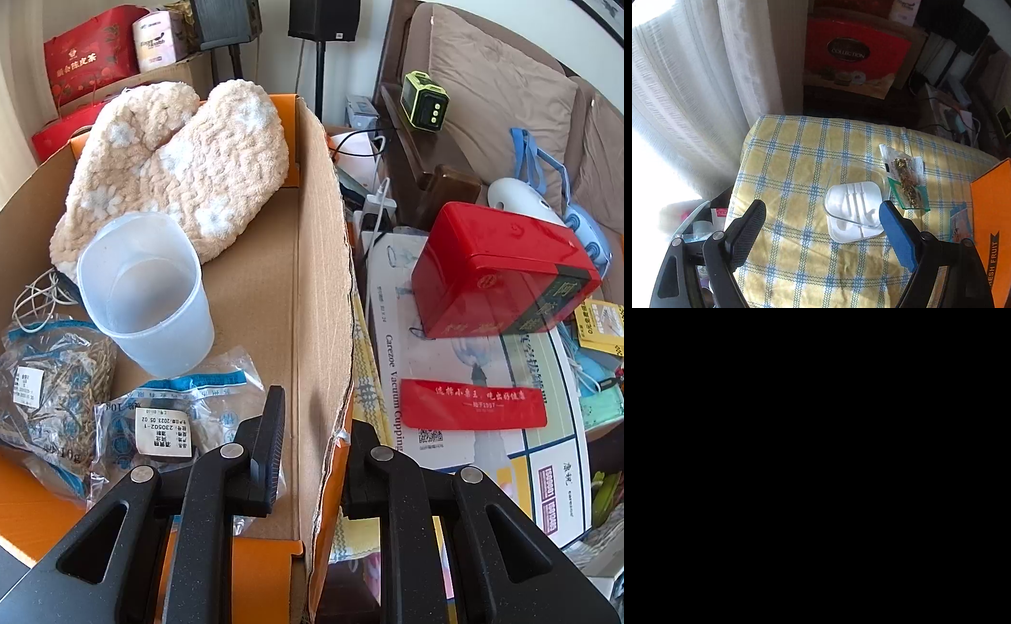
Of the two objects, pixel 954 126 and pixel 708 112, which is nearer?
pixel 708 112

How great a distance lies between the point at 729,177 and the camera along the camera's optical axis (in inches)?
13.75

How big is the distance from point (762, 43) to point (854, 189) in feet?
0.624

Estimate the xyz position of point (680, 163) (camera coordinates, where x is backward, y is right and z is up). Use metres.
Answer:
(-0.217, -0.258, -0.015)

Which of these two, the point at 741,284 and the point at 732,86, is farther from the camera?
the point at 732,86

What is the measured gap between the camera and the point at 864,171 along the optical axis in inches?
7.26

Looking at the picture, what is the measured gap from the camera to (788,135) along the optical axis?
0.200 m

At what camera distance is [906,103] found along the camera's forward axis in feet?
1.734

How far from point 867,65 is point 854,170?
14.61 inches

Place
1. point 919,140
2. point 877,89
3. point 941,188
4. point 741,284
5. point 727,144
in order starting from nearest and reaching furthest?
point 741,284 < point 941,188 < point 919,140 < point 727,144 < point 877,89

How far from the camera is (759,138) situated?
7.65 inches

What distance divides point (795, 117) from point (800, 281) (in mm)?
196

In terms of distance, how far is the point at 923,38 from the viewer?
1.140 ft

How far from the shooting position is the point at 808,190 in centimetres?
16.9

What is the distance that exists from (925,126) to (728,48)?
0.575m

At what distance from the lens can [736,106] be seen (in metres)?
0.267

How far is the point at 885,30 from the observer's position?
32.2cm

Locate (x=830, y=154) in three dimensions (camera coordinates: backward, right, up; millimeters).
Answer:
(-192, 10, 0)

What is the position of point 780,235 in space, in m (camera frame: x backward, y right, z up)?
(-0.144, -0.041, -0.080)

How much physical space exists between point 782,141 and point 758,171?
0.049 metres

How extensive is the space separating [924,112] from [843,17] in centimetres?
41.9

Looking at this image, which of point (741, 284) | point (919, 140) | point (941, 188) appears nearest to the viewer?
point (741, 284)

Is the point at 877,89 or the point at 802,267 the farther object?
the point at 877,89
